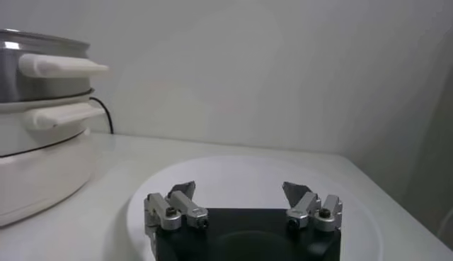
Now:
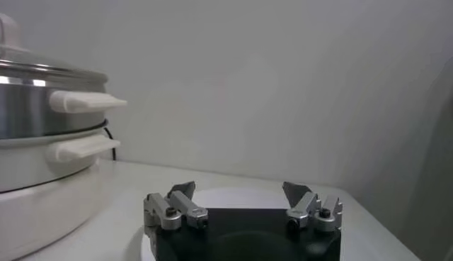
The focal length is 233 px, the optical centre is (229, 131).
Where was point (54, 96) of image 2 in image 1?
[23, 59]
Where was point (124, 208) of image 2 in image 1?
[118, 178]
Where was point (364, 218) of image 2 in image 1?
[363, 184]
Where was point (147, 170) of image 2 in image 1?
[144, 142]
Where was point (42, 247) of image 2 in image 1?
[35, 214]
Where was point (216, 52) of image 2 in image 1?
[208, 16]
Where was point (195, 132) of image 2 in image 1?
[190, 102]
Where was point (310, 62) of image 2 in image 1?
[309, 22]
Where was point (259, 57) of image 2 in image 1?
[254, 18]
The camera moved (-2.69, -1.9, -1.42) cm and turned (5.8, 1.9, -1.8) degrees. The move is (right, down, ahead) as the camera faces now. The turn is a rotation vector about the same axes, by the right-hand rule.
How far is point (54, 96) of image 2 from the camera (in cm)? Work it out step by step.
Match in image 1: (23, 59)
Lens distortion: small
Corrected for the turn = (23, 59) rotated by (-5.8, -1.9, 1.8) degrees = (17, 76)
Shift in x = 17 - 54 = -37 px
Pixels from centre = 17 - 229 = -212 px
Depth = (focal length * move right - pixels from centre * move ahead) / shift = (233 * (-2.69) - (-212) * (-1.42)) / (-37) = (-626.77 - 301.04) / (-37) = -927.81 / (-37) = 25.1 cm
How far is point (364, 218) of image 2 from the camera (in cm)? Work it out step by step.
Match in image 1: (363, 184)
Lens distortion: small
Corrected for the turn = (363, 184) rotated by (-5.8, -1.9, 1.8) degrees = (355, 212)
Shift in x = 355 - 364 = -9 px, too small to triangulate
Estimated depth ~ 46.8 cm
